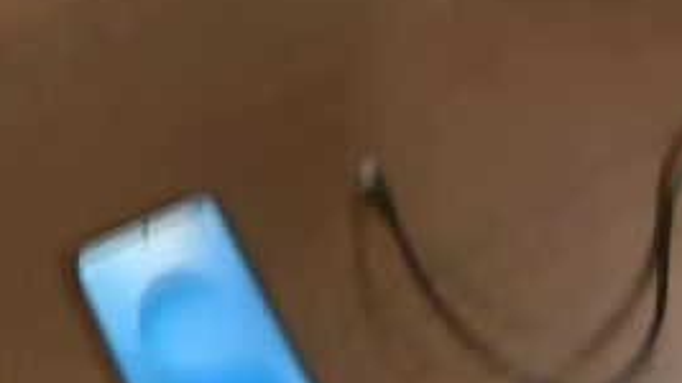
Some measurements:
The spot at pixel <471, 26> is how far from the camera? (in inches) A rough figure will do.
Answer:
Roughly 19 inches.
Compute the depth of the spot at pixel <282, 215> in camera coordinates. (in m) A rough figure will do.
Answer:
Roughly 0.42 metres.
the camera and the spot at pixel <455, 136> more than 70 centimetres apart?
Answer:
No.
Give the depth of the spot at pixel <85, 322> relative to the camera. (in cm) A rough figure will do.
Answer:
Roughly 38 centimetres.
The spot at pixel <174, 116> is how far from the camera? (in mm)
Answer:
Roughly 428 millimetres.
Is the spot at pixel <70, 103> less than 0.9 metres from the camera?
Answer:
Yes.
